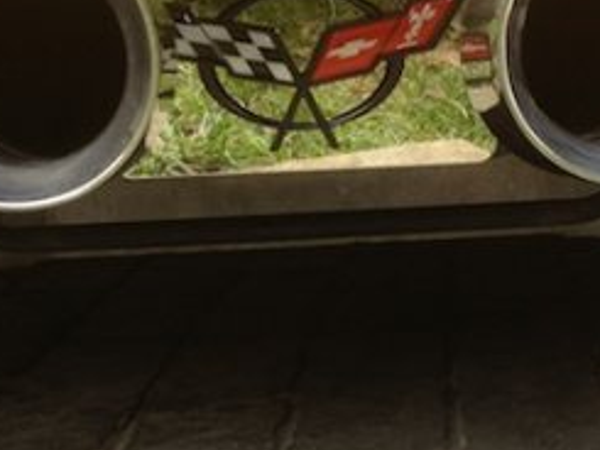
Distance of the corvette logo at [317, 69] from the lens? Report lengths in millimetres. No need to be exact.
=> 811
